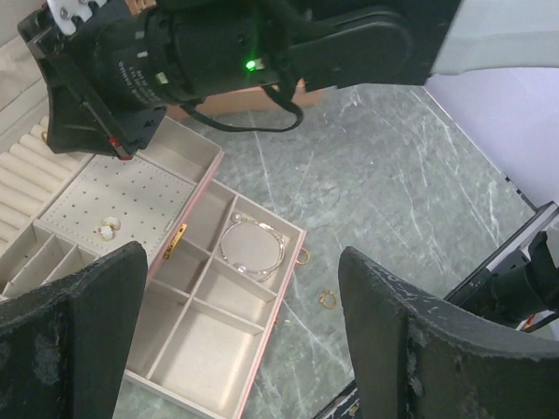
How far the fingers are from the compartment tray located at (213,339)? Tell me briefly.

Something like 10.8 in.

